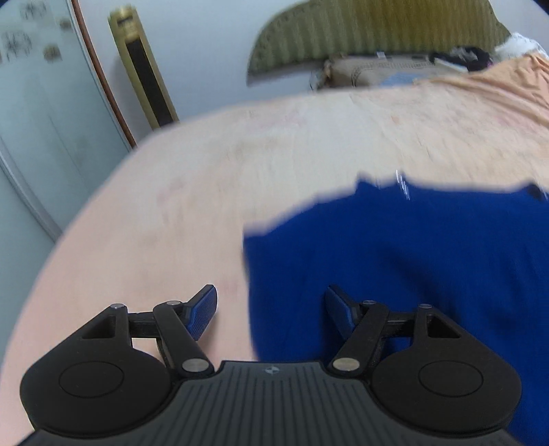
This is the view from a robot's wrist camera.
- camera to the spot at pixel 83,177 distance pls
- The range from the camera to the spot at pixel 83,177 is 83.0 cm.
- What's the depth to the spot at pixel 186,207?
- The range from the camera to the spot at pixel 186,207 is 29.7 cm.
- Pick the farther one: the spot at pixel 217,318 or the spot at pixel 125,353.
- Of the spot at pixel 217,318 and the spot at pixel 125,353, the one farther from the camera is the spot at pixel 217,318.
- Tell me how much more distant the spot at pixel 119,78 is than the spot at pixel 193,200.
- From the camera, the spot at pixel 119,78 is more distant than the spot at pixel 193,200 by 69.8 cm.
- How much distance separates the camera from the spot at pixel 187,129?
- The distance between the lens and the spot at pixel 187,129 is 53.2 cm.
